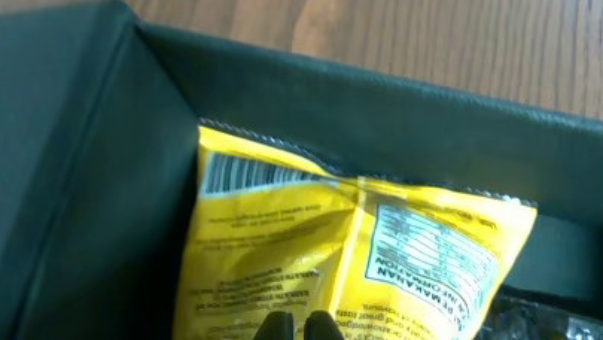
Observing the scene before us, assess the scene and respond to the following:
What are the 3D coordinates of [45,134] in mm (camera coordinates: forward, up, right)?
(97, 7, -52)

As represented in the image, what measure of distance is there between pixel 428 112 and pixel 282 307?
0.06 meters

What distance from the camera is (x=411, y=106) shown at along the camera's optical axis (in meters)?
0.11

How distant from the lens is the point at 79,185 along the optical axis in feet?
0.32

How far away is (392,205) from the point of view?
12.5 cm

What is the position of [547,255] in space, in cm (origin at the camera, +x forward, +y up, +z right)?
(16.4, -2.9, 8.3)

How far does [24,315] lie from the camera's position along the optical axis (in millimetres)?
91

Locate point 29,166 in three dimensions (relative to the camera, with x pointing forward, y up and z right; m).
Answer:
(0.096, 0.001, -0.055)

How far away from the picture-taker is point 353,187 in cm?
12.7

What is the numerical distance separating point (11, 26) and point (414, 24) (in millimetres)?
140

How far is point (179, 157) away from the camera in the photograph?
13.7 centimetres

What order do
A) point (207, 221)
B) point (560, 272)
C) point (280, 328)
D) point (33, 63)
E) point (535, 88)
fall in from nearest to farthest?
point (280, 328) < point (33, 63) < point (207, 221) < point (560, 272) < point (535, 88)

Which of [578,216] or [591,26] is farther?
[591,26]

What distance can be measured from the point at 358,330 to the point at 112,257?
0.06 m

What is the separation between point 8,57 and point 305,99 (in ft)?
0.24

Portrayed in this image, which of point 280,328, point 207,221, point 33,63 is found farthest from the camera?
point 207,221

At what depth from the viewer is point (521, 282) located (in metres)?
0.16

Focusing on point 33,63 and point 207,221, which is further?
point 207,221

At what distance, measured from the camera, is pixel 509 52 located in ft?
0.61

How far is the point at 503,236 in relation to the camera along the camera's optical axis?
5.23 inches

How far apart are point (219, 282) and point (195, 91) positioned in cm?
5.1

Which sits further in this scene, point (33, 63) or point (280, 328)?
point (33, 63)

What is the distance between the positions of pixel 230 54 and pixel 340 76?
2.4cm
